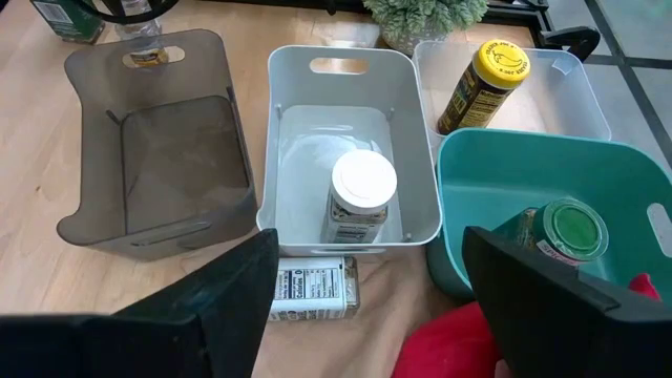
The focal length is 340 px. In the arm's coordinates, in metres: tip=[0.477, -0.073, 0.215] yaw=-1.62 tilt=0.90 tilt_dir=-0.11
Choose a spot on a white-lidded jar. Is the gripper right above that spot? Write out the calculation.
White-lidded jar: pixel (361, 196)
Spot straight below the gripper: (328, 337)
Error right in the picture ≈ 0.014 m
Error up in the picture ≈ 0.073 m
Picture right, in the arm's axes = (cos(yaw), sin(yaw)) = (cos(-1.62), sin(-1.62)) = (-0.049, -0.999)
Picture up, in the arm's axes = (-sin(yaw), cos(yaw)) = (0.999, -0.049)
Move = error right × picture right + error up × picture up = 0.014 × (-0.049, -0.999) + 0.073 × (0.999, -0.049) = (0.072, -0.018) m
New position = tip + move = (0.477, -0.073) + (0.072, -0.018) = (0.549, -0.091) m
Length of the move = √(0.072² + (-0.018)²) = 0.074 m
Lined up (within 0.02 m)? 0.074 ≥ 0.02, so no
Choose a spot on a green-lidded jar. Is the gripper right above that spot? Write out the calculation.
Green-lidded jar: pixel (568, 233)
Spot straight below the gripper: (328, 337)
Error right in the picture ≈ 0.155 m
Error up in the picture ≈ 0.052 m
Picture right, in the arm's axes = (cos(yaw), sin(yaw)) = (cos(-1.62), sin(-1.62)) = (-0.049, -0.999)
Picture up, in the arm's axes = (-sin(yaw), cos(yaw)) = (0.999, -0.049)
Move = error right × picture right + error up × picture up = 0.155 × (-0.049, -0.999) + 0.052 × (0.999, -0.049) = (0.044, -0.157) m
New position = tip + move = (0.477, -0.073) + (0.044, -0.157) = (0.521, -0.230) m
Length of the move = √(0.044² + (-0.157)²) = 0.163 m
Lined up (within 0.02 m)? 0.163 ≥ 0.02, so no
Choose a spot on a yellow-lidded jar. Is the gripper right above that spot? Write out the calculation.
Yellow-lidded jar: pixel (483, 85)
Spot straight below the gripper: (328, 337)
Error right in the picture ≈ 0.131 m
Error up in the picture ≈ 0.200 m
Picture right, in the arm's axes = (cos(yaw), sin(yaw)) = (cos(-1.62), sin(-1.62)) = (-0.049, -0.999)
Picture up, in the arm's axes = (-sin(yaw), cos(yaw)) = (0.999, -0.049)
Move = error right × picture right + error up × picture up = 0.131 × (-0.049, -0.999) + 0.200 × (0.999, -0.049) = (0.193, -0.141) m
New position = tip + move = (0.477, -0.073) + (0.193, -0.141) = (0.670, -0.214) m
Length of the move = √(0.193² + (-0.141)²) = 0.239 m
Lined up (within 0.02 m)? 0.239 ≥ 0.02, so no
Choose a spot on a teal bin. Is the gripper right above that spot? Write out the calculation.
Teal bin: pixel (494, 167)
Spot straight below the gripper: (328, 337)
Error right in the picture ≈ 0.162 m
Error up in the picture ≈ 0.155 m
Picture right, in the arm's axes = (cos(yaw), sin(yaw)) = (cos(-1.62), sin(-1.62)) = (-0.049, -0.999)
Picture up, in the arm's axes = (-sin(yaw), cos(yaw)) = (0.999, -0.049)
Move = error right × picture right + error up × picture up = 0.162 × (-0.049, -0.999) + 0.155 × (0.999, -0.049) = (0.147, -0.169) m
New position = tip + move = (0.477, -0.073) + (0.147, -0.169) = (0.624, -0.242) m
Length of the move = √(0.147² + (-0.169)²) = 0.224 m
Lined up (within 0.02 m)? 0.224 ≥ 0.02, so no
